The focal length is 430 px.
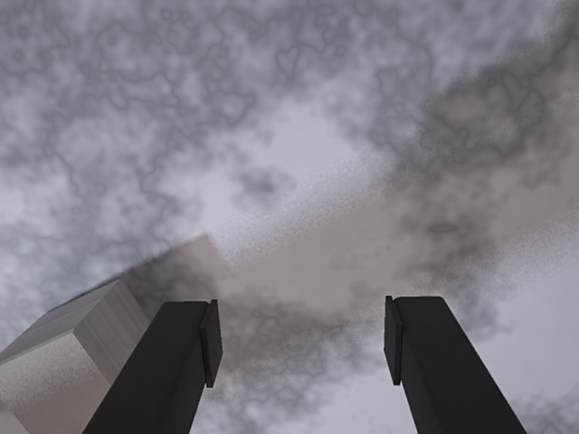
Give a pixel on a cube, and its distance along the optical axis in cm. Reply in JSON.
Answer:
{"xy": [71, 360], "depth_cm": 17.2}

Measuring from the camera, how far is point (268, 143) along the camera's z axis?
0.628ft

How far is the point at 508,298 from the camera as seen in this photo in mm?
210

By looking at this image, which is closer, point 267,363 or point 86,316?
point 86,316

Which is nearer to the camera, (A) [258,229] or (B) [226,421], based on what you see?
(A) [258,229]

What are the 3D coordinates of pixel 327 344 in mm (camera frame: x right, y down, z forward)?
(20, 66, 221)

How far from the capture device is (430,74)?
181mm

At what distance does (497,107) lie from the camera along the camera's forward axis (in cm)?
18.4

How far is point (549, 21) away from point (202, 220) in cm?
16.9

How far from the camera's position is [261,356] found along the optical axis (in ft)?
0.736

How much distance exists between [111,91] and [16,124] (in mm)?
47

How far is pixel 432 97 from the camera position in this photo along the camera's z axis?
0.184 m

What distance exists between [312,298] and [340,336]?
0.026m

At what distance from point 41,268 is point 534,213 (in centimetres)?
23.7

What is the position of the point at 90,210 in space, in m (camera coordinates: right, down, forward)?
(-0.094, -0.003, 0.203)

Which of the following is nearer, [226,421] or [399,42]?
[399,42]

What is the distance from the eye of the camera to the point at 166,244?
0.680ft

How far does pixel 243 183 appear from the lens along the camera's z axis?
197 millimetres
